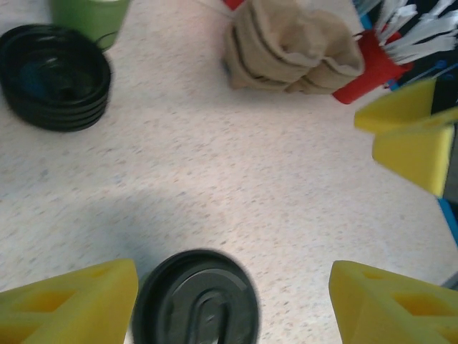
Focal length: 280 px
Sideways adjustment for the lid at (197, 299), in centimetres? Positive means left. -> 2.1
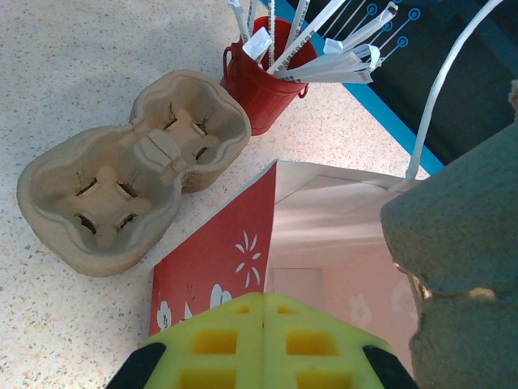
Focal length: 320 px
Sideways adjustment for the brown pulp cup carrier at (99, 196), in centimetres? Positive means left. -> 14.5
